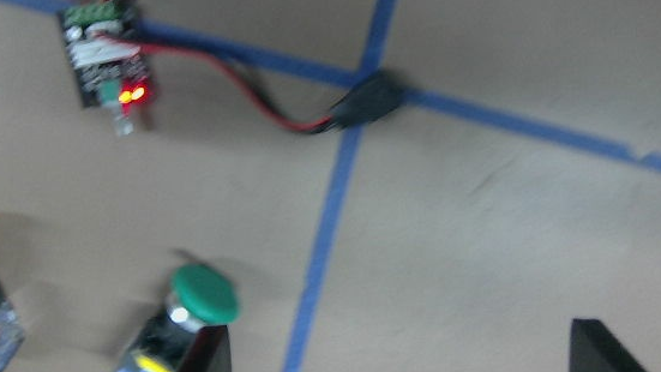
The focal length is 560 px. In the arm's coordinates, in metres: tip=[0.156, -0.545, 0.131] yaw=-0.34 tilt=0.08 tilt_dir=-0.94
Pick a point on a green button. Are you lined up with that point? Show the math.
Green button: at (203, 289)
Going straight down, the gripper lands at: (360, 201)
Error right in the picture ≈ -0.080 m
Error up in the picture ≈ -0.037 m
Picture right, in the arm's axes = (cos(yaw), sin(yaw)) = (cos(-0.34), sin(-0.34)) = (0.943, -0.333)
Picture up, in the arm's axes = (-sin(yaw), cos(yaw)) = (0.333, 0.943)
Move = error right · picture right + error up · picture up = -0.080 · (0.943, -0.333) + (-0.037) · (0.333, 0.943) = (-0.088, -0.008) m
Target = tip + move = (0.156, -0.545) + (-0.088, -0.008) = (0.068, -0.553) m
Length of the move = √((-0.088)² + (-0.008)²) = 0.088 m
Lined up (within 0.02 m)? 0.088 ≥ 0.02, so no
